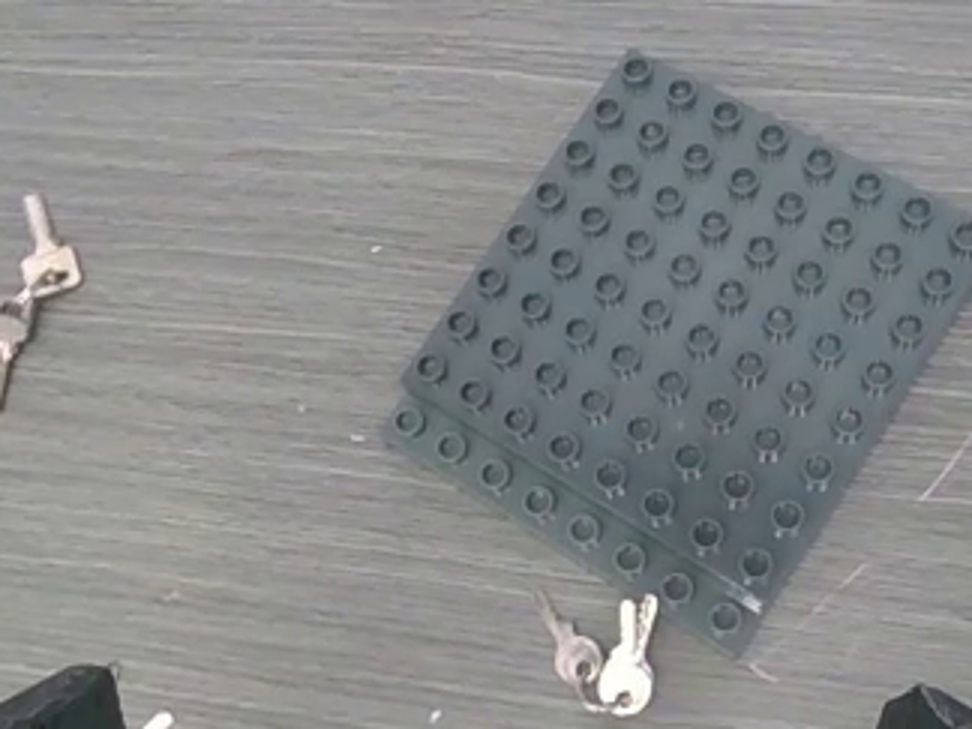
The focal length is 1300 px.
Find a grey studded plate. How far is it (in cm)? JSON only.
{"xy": [691, 346], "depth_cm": 37.3}
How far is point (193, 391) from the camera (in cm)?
42.3
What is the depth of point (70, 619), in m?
0.41
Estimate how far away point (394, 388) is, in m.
0.41
